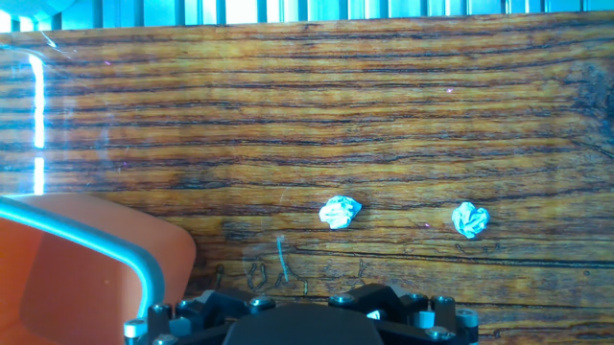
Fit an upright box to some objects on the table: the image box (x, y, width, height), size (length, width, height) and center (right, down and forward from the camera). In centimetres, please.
- crumpled white paper ball: [319, 196, 43, 33], [3.4, 2.8, 2.2], [3.1, 3.6, 41.1] cm

